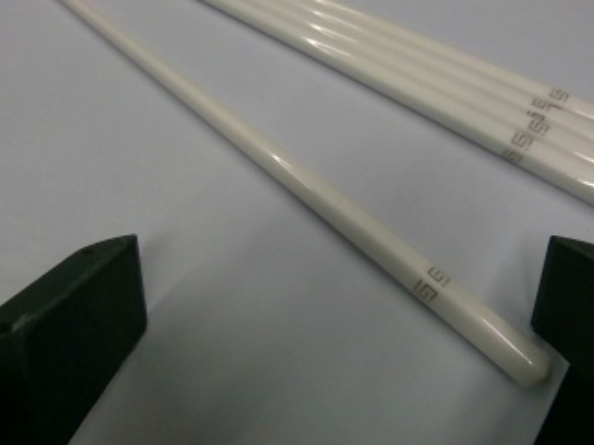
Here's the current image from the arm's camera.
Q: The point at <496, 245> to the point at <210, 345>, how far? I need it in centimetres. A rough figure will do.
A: 8 centimetres
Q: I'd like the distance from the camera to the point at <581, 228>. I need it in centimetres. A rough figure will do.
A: 11 centimetres
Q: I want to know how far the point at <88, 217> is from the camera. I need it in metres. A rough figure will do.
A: 0.11 metres
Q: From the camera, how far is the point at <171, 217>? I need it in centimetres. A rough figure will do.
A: 11 centimetres
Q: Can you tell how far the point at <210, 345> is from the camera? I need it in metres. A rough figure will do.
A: 0.09 metres
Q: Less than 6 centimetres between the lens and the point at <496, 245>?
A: No
